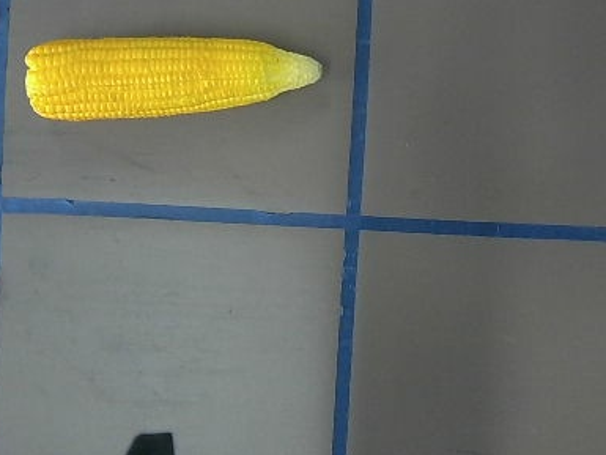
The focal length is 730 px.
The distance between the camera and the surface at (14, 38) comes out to 48.5 cm.
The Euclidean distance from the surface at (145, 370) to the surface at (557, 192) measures 30.1 cm.
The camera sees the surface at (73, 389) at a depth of 50.2 cm.
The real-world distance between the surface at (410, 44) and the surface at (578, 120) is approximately 12.4 cm.
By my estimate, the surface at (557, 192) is 48.0 cm from the camera.
